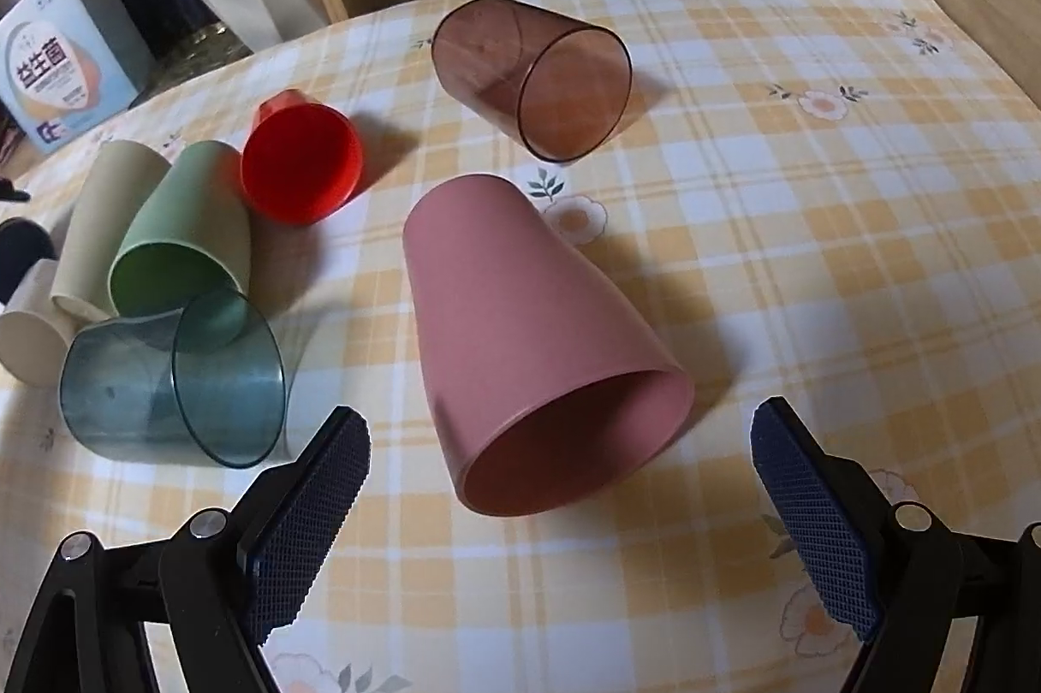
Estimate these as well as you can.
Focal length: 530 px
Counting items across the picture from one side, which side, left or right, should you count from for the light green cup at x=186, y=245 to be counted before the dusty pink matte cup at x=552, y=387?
left
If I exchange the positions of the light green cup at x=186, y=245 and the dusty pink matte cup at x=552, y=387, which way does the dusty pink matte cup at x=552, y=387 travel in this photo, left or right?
left
